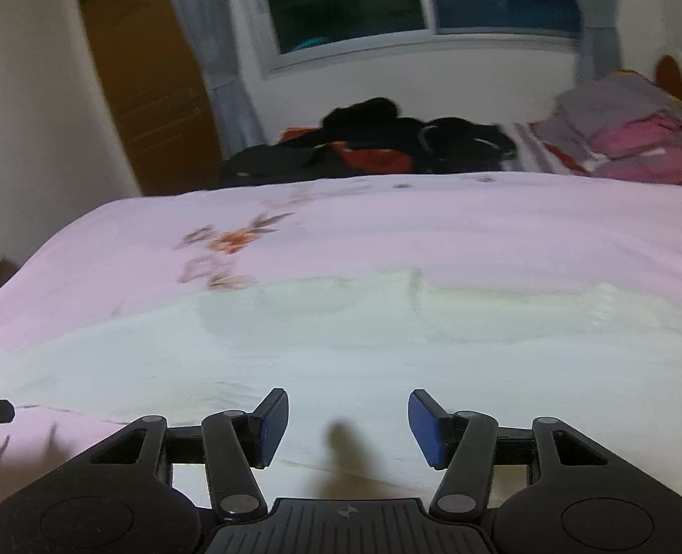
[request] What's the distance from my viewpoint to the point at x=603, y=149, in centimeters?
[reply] 96 centimeters
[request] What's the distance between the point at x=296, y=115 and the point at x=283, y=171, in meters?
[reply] 0.94 meters
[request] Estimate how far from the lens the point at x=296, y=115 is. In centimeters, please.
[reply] 185 centimeters
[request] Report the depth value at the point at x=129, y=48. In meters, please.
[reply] 1.71 meters
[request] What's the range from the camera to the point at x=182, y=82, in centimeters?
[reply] 183 centimeters
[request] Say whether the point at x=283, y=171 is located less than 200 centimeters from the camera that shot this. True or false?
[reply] true
